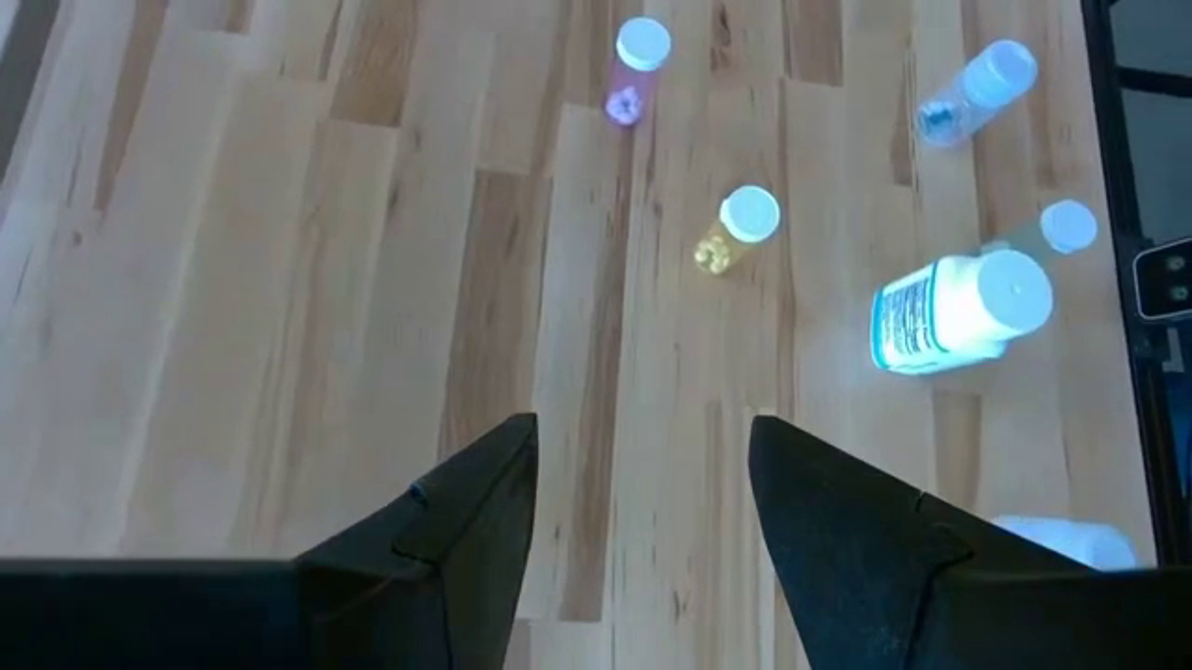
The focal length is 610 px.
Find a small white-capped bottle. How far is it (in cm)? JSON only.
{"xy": [995, 80], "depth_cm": 32.1}
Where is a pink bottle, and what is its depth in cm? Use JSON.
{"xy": [643, 38], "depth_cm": 29.8}
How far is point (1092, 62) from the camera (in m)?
0.413
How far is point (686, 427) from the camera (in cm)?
32.0
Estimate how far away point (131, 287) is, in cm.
29.6
